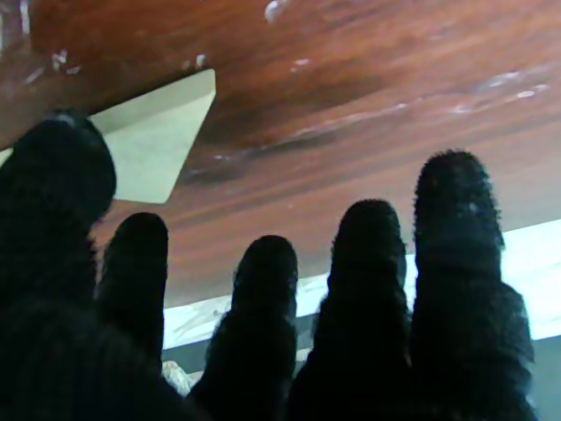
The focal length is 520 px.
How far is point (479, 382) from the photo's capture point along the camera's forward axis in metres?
0.097

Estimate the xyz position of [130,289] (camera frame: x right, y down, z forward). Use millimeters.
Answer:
(-38, 20, 128)

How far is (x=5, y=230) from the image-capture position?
0.067 meters

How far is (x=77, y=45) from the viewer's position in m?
0.102

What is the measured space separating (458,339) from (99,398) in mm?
70

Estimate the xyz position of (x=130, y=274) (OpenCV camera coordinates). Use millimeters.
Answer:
(-38, 16, 130)

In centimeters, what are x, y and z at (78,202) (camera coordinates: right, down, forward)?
(-3.1, -0.1, 7.6)

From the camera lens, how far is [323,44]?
4.80 inches

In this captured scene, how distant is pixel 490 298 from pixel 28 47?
10.3cm

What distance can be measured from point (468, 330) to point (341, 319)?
0.079ft

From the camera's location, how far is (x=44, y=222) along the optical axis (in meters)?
0.070

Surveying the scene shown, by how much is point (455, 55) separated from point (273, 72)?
48mm

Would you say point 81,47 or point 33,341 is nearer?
point 33,341

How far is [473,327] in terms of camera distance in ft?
0.340

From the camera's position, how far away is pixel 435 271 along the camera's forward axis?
0.112m

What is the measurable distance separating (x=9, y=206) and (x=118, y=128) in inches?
2.25

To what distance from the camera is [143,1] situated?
0.314 feet

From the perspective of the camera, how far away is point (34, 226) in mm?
69
